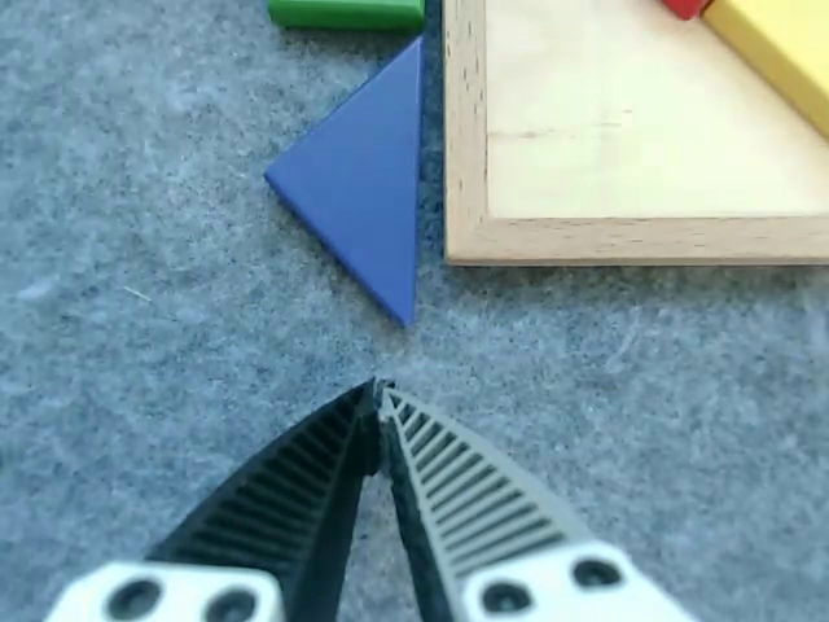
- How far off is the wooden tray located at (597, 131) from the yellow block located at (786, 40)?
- About 4.5 centimeters
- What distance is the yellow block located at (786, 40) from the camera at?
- About 13.0 centimeters
